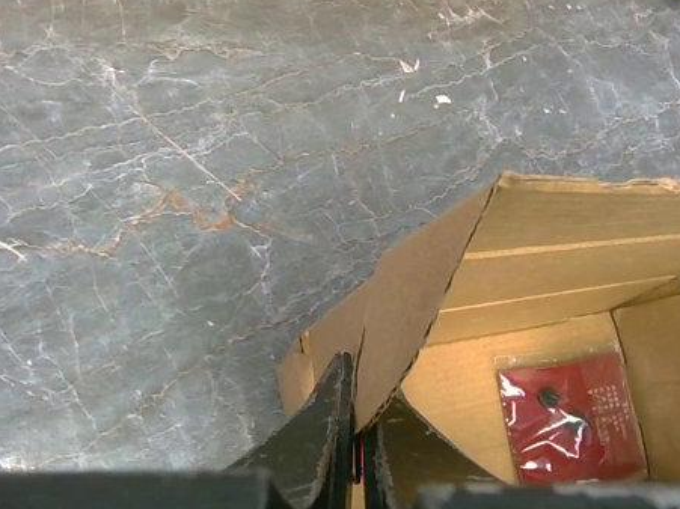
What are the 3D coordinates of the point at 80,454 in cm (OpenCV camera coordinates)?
(-9.8, 7.6, 22.2)

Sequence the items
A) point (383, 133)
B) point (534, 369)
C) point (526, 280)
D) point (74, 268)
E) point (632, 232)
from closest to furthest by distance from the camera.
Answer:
point (632, 232) → point (526, 280) → point (74, 268) → point (534, 369) → point (383, 133)

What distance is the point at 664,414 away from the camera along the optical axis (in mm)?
271

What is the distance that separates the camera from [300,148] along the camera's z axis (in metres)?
0.283

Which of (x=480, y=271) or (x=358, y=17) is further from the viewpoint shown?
(x=358, y=17)

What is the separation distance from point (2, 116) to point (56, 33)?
45 mm

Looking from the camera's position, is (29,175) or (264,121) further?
(264,121)

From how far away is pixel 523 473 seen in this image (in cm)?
26.2

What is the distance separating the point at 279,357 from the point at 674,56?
0.318m

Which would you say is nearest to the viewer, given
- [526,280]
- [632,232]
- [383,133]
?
[632,232]

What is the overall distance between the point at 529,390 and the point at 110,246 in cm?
19.8

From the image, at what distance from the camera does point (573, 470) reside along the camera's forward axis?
26.8 cm

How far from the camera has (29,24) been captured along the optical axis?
26.5 cm

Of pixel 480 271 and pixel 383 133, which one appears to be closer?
pixel 480 271

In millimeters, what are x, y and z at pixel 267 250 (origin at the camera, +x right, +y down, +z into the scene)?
(-32, -1, 264)

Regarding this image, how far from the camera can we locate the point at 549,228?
4.76 inches

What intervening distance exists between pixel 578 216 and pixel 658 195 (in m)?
0.016

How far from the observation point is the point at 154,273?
24.9cm

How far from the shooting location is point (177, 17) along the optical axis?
285mm

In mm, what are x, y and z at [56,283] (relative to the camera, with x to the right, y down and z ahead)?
(-112, 12, 237)

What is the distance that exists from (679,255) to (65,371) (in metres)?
0.224

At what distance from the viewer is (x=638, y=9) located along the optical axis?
37.6 cm

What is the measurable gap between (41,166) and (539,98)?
0.831ft
